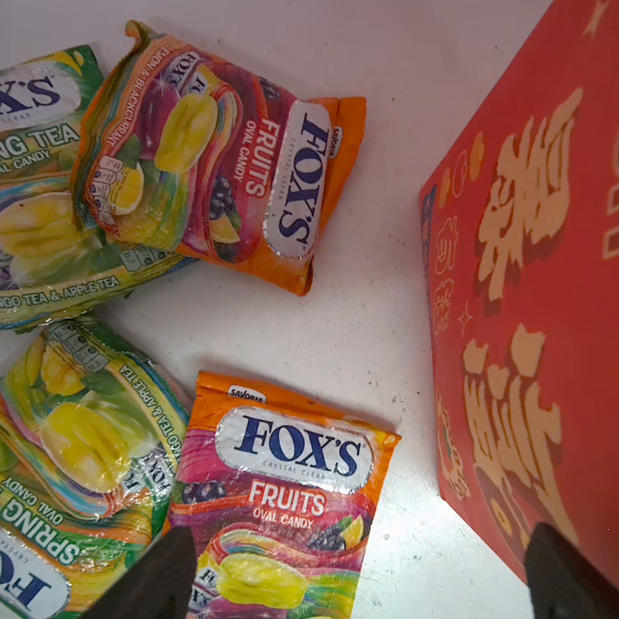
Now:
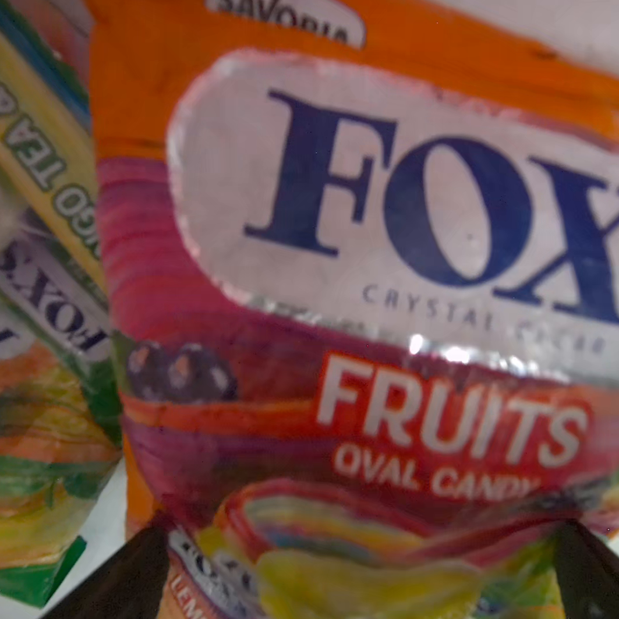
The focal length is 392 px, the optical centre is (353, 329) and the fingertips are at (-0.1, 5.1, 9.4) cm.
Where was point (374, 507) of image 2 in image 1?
[264, 531]
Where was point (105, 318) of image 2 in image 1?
[172, 477]
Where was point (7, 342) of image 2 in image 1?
[135, 486]
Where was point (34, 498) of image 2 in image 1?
[111, 562]
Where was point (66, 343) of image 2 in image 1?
[155, 487]
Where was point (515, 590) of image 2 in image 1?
[312, 587]
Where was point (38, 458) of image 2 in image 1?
[122, 540]
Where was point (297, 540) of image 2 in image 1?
[238, 548]
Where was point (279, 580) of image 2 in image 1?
[228, 568]
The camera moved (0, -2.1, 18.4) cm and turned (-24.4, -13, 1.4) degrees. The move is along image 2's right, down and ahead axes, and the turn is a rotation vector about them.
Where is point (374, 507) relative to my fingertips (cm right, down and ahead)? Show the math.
In image 1: (264, 531)
Lens distortion: small, but non-square pixels can throw off triangulation
Depth by eye ≈ 7.2 cm
Right of the camera ≈ 0.4 cm
Down from the camera ≈ 3.0 cm
Offset = (right, down, depth) − fingertips = (0.4, 3.0, 7.2) − (-0.1, 5.1, 9.4) = (0.5, -2.1, -2.2) cm
Is that point where the fingertips would close? no
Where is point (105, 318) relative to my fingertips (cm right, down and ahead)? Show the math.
In image 1: (172, 477)
Lens distortion: small
Without the rotation = (172, 477) rotated by (24.4, 13, -1.4) degrees = (281, 302)
Shift in x = 281 − 105 = 176 px
Pixels from centre = 281 − 353 = -72 px
Depth = (focal length × move right − pixels from centre × move ahead) / shift = (392 × 0 − (-72) × 18.4) / 176 = (0 − (-1324.8)) / 176 = 1324.8 / 176 = 7.5 cm
Right of the camera = (x − centre x) × depth / focal length = (105 − 353) × 7.5 / 392 = -4.7 cm
Down from the camera = (y − centre y) × depth / focal length = (318 − 329) × 7.5 / 392 = -0.2 cm
Offset = (right, down, depth) − fingertips = (-4.7, -0.2, 7.5) − (-0.1, 5.1, 9.4) = (-4.6, -5.3, -1.9) cm
Is that point where the fingertips would close? no
